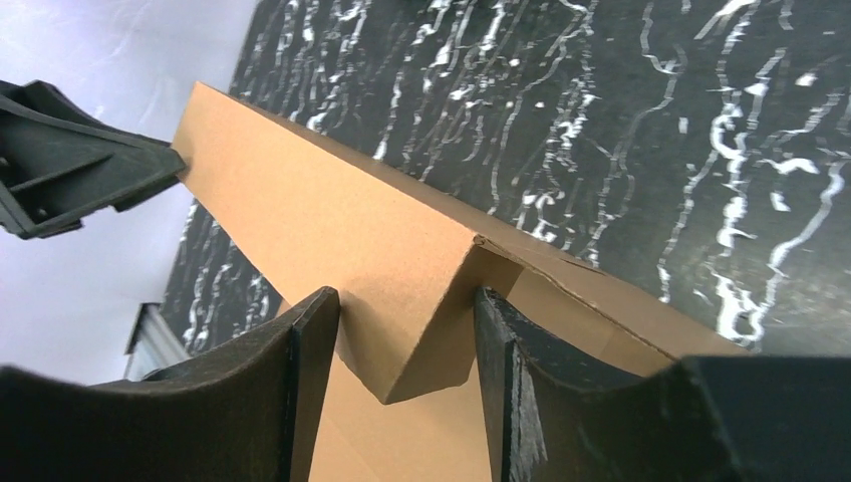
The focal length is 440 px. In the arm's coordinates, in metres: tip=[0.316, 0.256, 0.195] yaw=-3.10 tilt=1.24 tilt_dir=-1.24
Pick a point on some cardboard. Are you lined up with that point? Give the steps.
Cardboard: at (335, 223)
Where the gripper would land if lowered straight down: (403, 296)
Offset right in the picture: about -0.022 m
Offset up in the picture: about 0.028 m
Picture right, in the arm's axes = (cos(yaw), sin(yaw)) = (cos(-3.10), sin(-3.10)) = (-0.999, -0.042)
Picture up, in the arm's axes = (-sin(yaw), cos(yaw)) = (0.042, -0.999)
Move = offset right * picture right + offset up * picture up = -0.022 * (-0.999, -0.042) + 0.028 * (0.042, -0.999) = (0.023, -0.027) m
Target = tip + move = (0.316, 0.256) + (0.023, -0.027) = (0.339, 0.229) m
Length of the move = sqrt(0.023^2 + (-0.027)^2) = 0.035 m
Lined up (within 0.02 m)? 0.035 >= 0.02, so no
